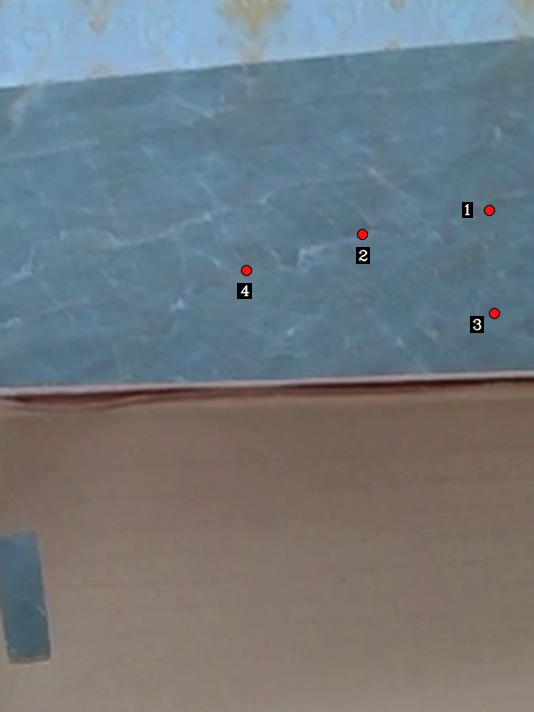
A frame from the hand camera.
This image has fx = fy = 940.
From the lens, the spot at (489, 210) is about 359 millimetres away.
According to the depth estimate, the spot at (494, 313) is 313 millimetres from the camera.
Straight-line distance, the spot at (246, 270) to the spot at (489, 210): 101 millimetres.
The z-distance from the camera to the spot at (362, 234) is 344 millimetres.
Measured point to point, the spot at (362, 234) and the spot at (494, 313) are 60 millimetres apart.
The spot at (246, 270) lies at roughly 325 millimetres from the camera.
